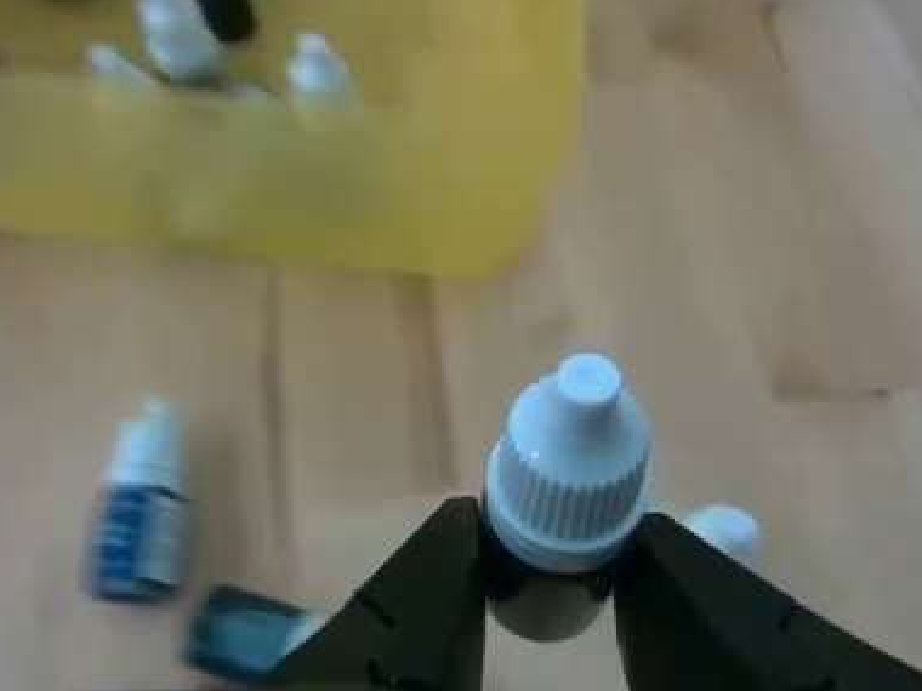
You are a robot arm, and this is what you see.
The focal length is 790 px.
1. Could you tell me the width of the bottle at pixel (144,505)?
1.8 cm.
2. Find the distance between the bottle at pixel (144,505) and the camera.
17.5 cm.
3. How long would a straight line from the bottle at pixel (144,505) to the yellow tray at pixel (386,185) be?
9.2 cm.
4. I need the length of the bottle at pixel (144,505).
4.8 cm.
